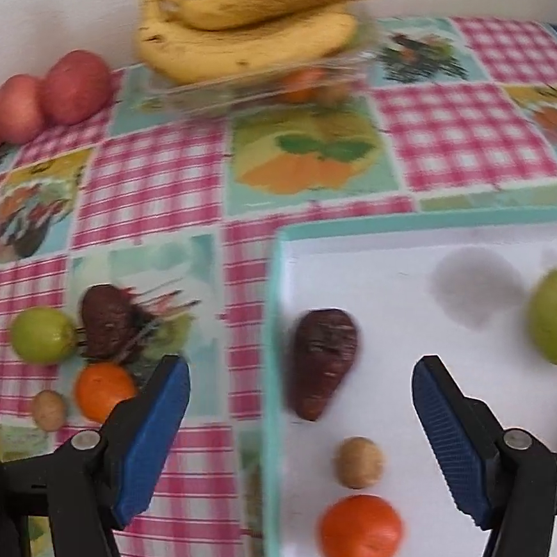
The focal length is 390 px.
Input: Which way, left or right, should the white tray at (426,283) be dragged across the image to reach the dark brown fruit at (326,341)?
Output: Left
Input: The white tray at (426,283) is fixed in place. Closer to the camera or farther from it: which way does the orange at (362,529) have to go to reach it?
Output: Farther
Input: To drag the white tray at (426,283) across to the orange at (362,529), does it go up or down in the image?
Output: Down
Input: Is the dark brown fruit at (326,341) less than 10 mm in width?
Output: No
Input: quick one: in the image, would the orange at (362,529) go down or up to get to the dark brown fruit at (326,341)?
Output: Up
